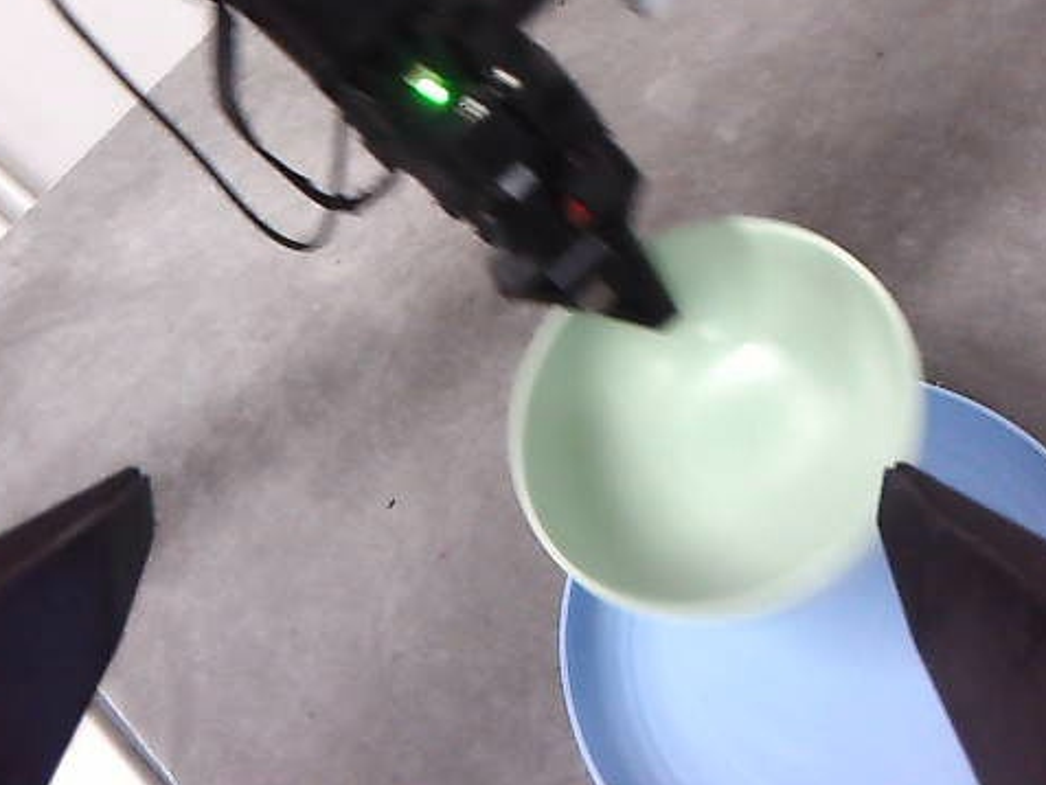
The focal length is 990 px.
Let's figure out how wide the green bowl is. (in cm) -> The green bowl: about 13.2 cm.
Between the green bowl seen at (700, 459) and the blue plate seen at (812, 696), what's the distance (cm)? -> They're about 10.1 cm apart.
